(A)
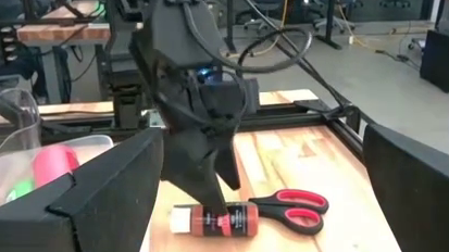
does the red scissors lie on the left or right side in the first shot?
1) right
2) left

1)

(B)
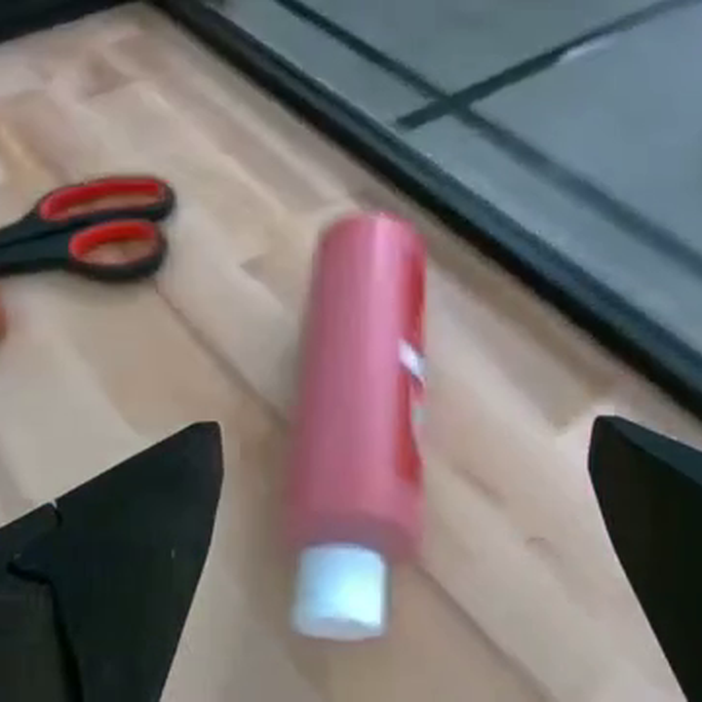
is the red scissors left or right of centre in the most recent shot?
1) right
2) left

2)

